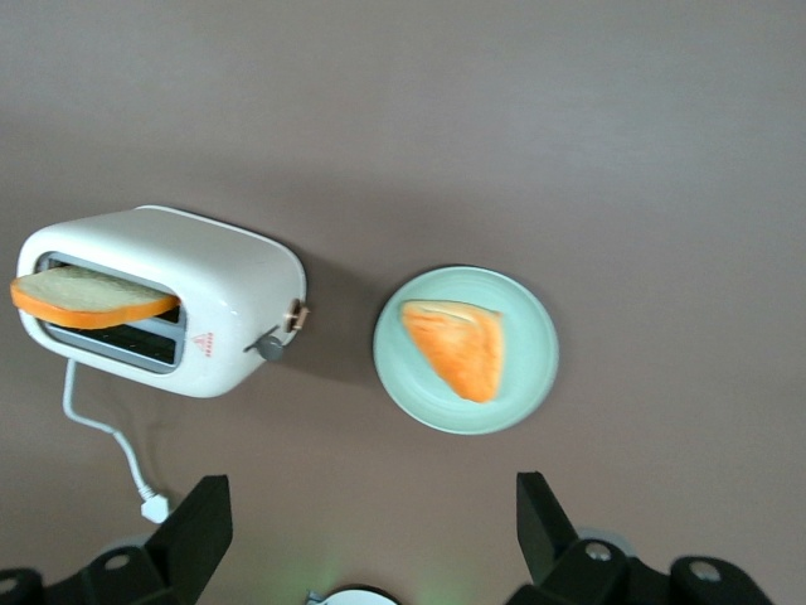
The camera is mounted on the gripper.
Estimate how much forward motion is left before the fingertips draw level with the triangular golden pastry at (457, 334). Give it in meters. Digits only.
0.355
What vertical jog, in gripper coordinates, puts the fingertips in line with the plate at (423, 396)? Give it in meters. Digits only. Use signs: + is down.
+0.110
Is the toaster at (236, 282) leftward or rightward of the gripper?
left
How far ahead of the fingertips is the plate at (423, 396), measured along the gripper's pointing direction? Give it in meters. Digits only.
0.409
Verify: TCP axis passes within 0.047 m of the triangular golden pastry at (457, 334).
No
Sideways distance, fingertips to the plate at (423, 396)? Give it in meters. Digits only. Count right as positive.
+0.026
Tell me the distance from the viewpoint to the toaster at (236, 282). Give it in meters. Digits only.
0.430
